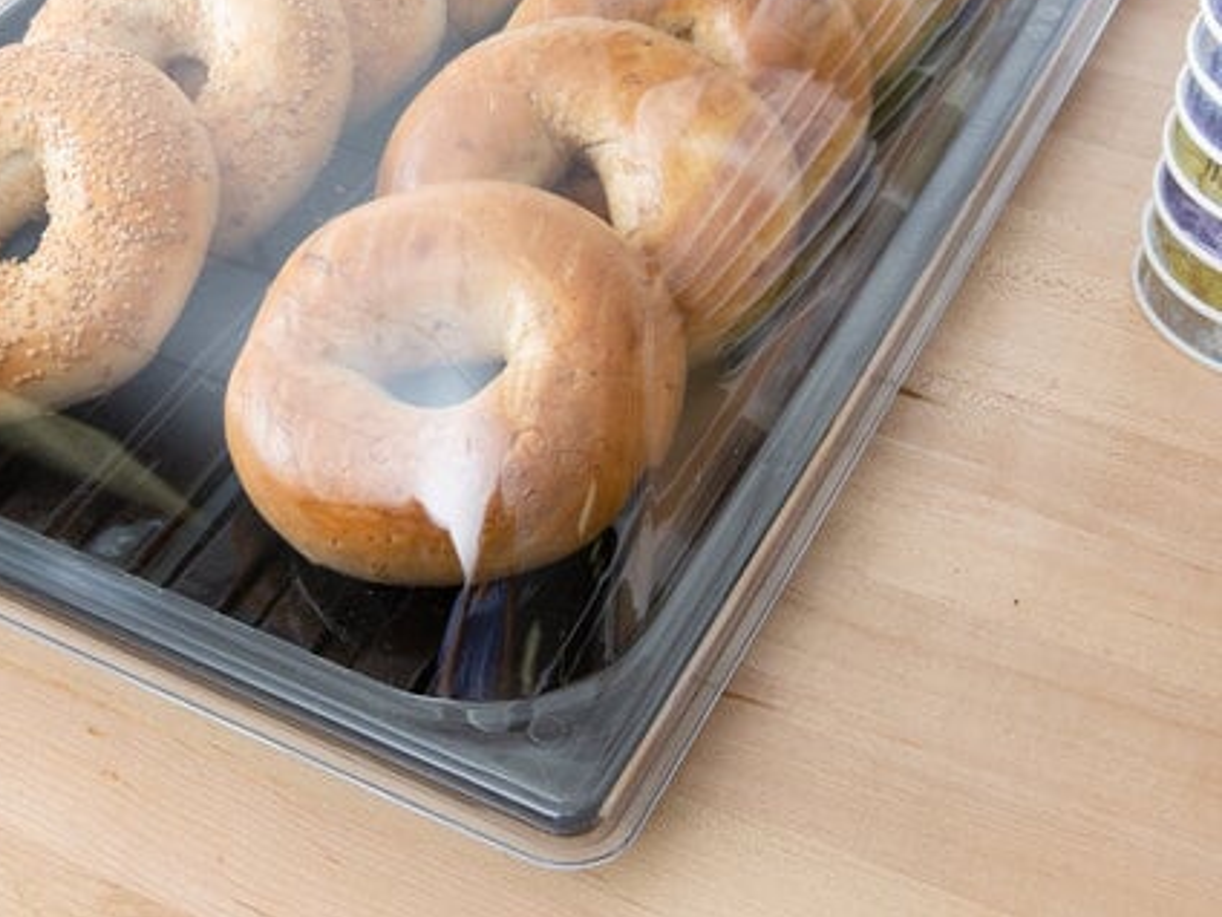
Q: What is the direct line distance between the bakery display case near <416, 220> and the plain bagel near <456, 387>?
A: 4.9 cm
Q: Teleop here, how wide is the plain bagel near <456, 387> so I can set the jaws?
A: 11.6 cm
